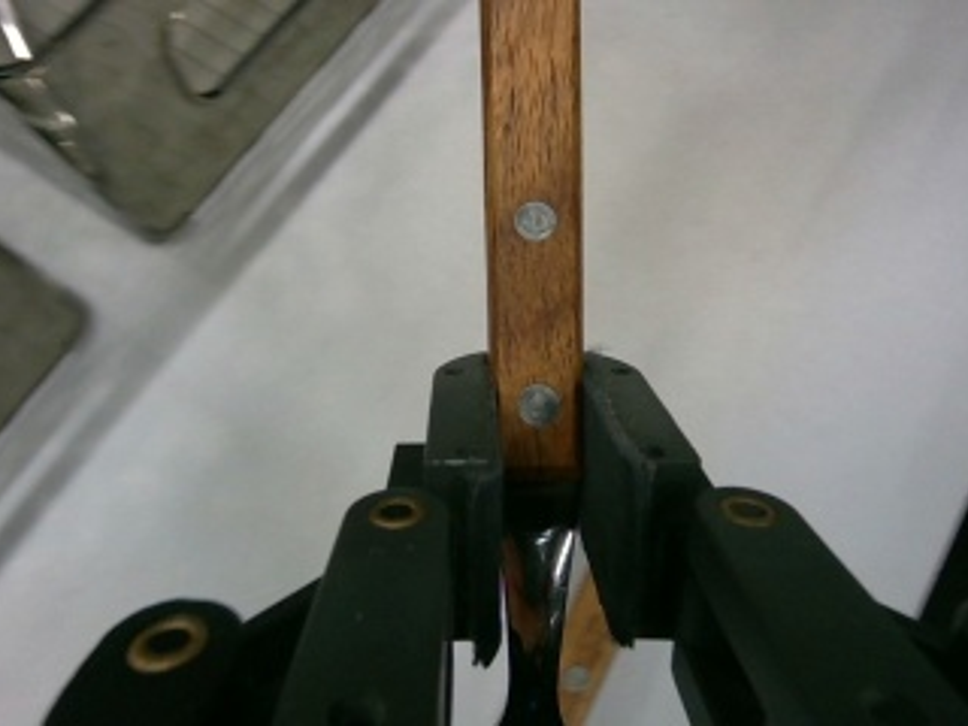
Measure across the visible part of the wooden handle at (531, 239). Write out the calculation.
Real size ~ 1.1 cm
Edge pixels: (487, 240), (577, 239)
Size in pixels = sqrt((577 - 487)**2 + (240 - 239)**2) = 90 px
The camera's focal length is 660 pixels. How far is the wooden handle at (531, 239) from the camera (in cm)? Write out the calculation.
Distance = focal length * real size / size in pixels = 660 * 1.1 / 90 = 8.1 cm
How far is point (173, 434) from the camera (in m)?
0.188
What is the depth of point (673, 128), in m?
0.222
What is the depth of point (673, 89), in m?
0.227
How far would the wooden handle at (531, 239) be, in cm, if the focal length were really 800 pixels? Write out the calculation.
Distance = focal length * real size / size in pixels = 800 * 1.1 / 90 = 9.8 cm
